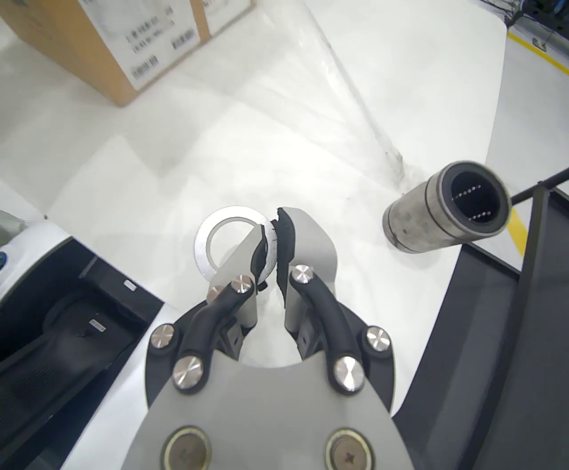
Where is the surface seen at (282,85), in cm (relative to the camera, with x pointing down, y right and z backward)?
(-16.0, 0.6, -23.3)

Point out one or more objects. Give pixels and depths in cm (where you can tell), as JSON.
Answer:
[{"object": "flat metal ring", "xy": [218, 242]}, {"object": "hollow dark bore", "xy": [478, 200], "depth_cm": 13.5}]

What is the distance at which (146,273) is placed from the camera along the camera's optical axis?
7.08 inches

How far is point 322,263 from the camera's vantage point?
0.100 metres

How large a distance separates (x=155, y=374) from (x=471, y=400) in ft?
3.274

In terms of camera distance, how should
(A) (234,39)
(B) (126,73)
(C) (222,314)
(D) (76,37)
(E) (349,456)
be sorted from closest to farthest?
(E) (349,456), (C) (222,314), (D) (76,37), (B) (126,73), (A) (234,39)

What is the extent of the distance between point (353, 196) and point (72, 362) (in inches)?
24.27

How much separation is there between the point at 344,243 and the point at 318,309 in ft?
0.400

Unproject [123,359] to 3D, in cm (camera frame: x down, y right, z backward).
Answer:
(29.0, -33.8, -45.1)

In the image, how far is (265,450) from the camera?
0.145 feet

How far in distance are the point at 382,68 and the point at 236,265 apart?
290 millimetres

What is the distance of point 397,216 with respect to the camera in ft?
0.549

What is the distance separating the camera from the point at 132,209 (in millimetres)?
195

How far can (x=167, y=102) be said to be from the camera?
22.7 cm

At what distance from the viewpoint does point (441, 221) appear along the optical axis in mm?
125

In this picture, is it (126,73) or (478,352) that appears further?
(478,352)

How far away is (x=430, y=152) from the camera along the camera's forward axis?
21.0 cm

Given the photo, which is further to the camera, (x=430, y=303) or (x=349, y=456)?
(x=430, y=303)
